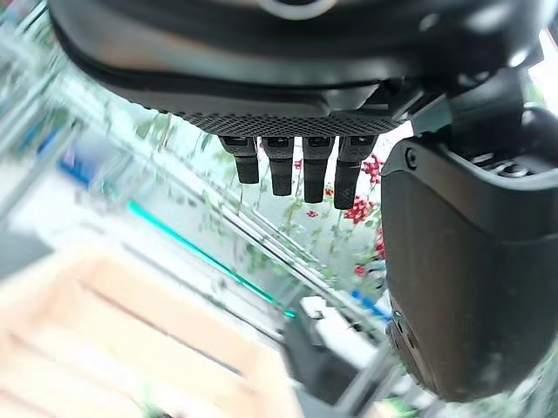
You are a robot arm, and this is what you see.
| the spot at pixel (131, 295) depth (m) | 0.430 |
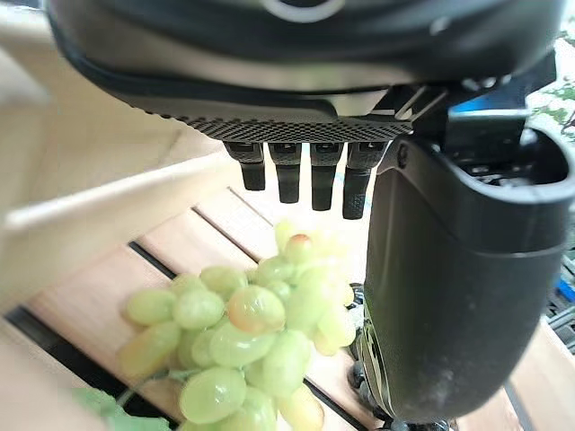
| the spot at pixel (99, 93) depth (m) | 0.087 |
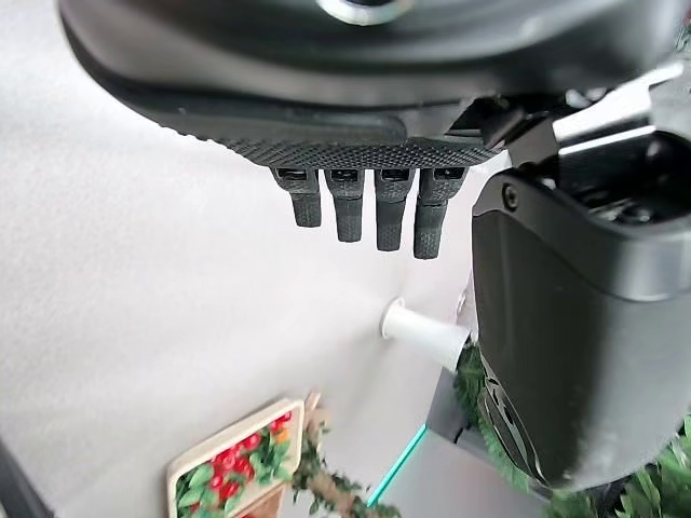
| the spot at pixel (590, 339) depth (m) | 0.066 |
